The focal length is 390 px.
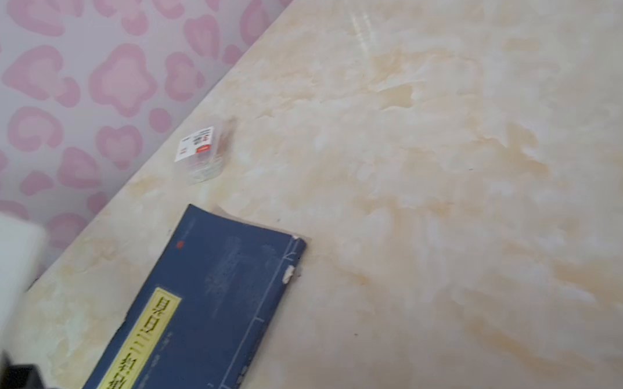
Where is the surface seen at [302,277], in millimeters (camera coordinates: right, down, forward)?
(-7, 61, 296)

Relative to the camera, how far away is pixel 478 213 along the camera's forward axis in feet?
0.870

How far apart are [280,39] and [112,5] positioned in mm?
215

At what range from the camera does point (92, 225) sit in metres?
0.477

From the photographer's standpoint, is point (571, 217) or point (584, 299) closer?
point (584, 299)

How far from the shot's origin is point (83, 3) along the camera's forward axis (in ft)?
1.589

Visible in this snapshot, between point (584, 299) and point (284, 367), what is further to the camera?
point (284, 367)

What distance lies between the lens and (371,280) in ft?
0.887

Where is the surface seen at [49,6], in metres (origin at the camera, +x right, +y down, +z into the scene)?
(-0.309, -0.205, 0.465)

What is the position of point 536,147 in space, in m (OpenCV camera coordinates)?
(0.151, -0.028, 0.275)

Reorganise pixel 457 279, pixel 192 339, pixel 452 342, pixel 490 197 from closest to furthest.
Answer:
1. pixel 452 342
2. pixel 457 279
3. pixel 490 197
4. pixel 192 339

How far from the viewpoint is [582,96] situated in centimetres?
28.3

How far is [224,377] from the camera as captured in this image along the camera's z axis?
0.263 metres

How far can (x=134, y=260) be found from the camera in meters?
0.399

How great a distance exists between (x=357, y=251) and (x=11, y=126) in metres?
0.462

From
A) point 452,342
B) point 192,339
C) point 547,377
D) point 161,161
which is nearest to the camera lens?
point 547,377

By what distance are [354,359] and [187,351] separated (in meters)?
0.132

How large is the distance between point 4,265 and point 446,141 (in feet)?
0.997

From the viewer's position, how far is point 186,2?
22.08 inches

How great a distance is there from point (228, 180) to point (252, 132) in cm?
6.1

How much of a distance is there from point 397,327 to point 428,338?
0.020 meters

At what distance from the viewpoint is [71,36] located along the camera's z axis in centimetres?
48.7

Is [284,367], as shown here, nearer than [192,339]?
Yes
